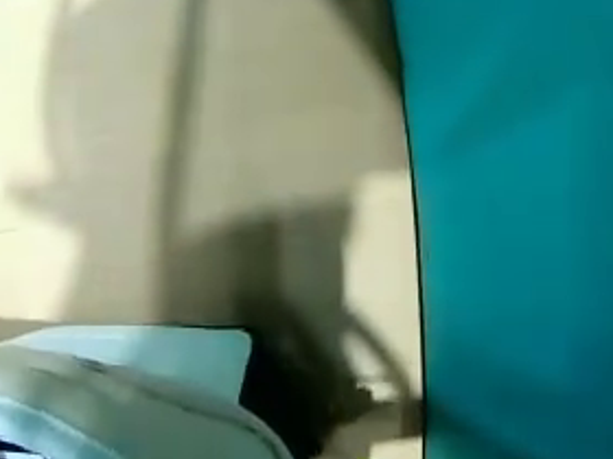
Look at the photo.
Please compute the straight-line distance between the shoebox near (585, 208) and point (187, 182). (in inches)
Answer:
4.8 in.
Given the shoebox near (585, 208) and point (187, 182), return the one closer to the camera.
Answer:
The shoebox near (585, 208).
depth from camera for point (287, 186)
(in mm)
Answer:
162 mm.
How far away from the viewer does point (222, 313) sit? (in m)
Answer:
0.152 m.
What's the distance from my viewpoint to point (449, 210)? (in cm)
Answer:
14.2 cm.
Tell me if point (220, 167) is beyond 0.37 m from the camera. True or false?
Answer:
False.
